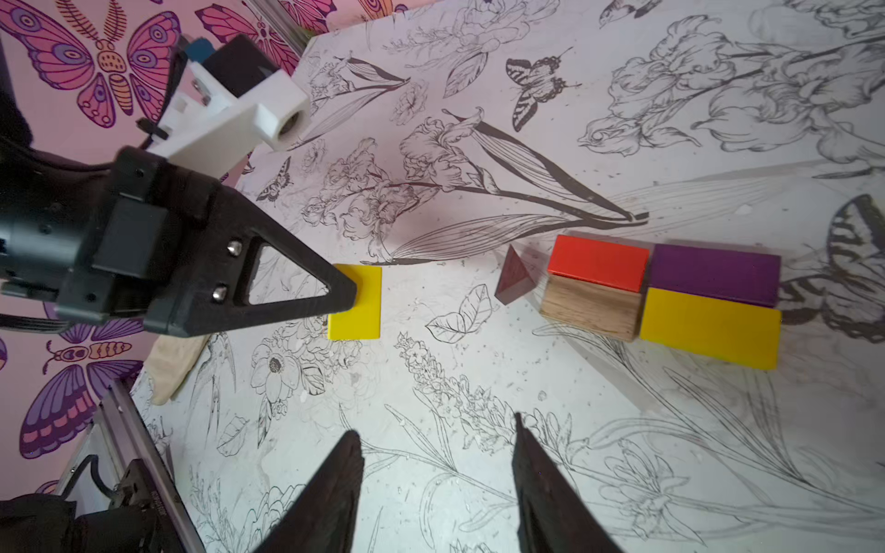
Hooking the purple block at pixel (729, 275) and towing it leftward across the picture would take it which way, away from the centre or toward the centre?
Toward the centre.
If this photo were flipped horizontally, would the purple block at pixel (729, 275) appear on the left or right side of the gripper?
Left.
